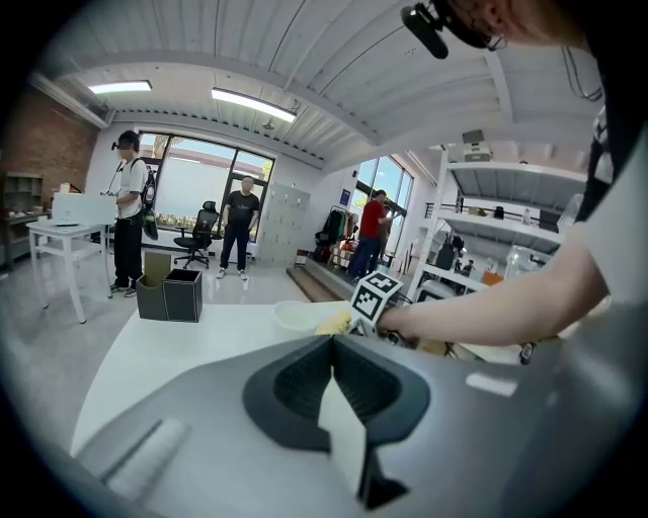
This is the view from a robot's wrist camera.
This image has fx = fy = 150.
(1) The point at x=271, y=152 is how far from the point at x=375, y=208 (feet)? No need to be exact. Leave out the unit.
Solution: 9
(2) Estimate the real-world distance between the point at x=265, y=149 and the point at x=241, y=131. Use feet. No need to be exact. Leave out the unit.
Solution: 2
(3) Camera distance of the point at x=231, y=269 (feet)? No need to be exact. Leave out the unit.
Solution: 8
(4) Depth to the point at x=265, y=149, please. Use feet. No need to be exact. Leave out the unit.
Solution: 9
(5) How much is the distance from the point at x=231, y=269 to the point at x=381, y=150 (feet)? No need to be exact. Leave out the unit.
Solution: 11
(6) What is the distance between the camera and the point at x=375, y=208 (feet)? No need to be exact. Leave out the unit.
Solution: 8
